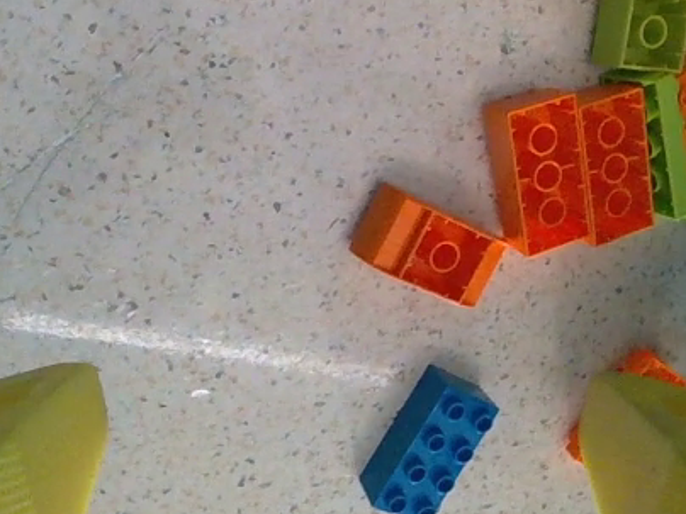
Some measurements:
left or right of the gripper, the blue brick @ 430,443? Right.
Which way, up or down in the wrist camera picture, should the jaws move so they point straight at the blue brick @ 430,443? Down.
